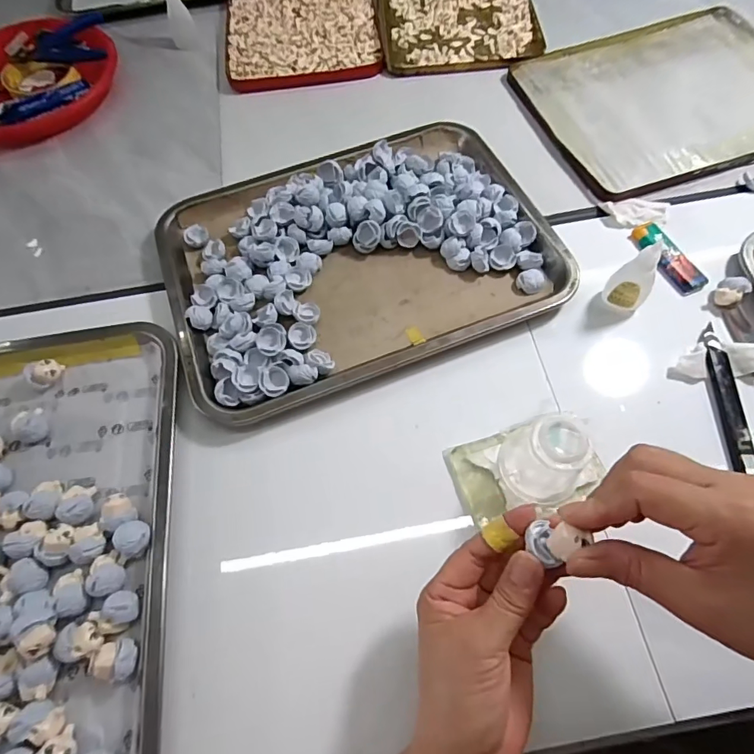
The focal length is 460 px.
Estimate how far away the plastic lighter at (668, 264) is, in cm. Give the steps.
Edge pixels: (636, 227), (697, 292)
Physical span ≈ 8.4 cm
Apparent span = √((697 - 636)² + (292 - 227)²) = 89 px
Distance from the camera = focal length × physical span / apparent span = 460 × 8.4 / 89 = 43.4 cm
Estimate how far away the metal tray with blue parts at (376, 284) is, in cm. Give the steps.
Edge pixels: (180, 361), (548, 222)
Physical span ≈ 37.5 cm
Apparent span = √((548 - 180)² + (361 - 222)²) = 393 px
Distance from the camera = focal length × physical span / apparent span = 460 × 37.5 / 393 = 43.9 cm
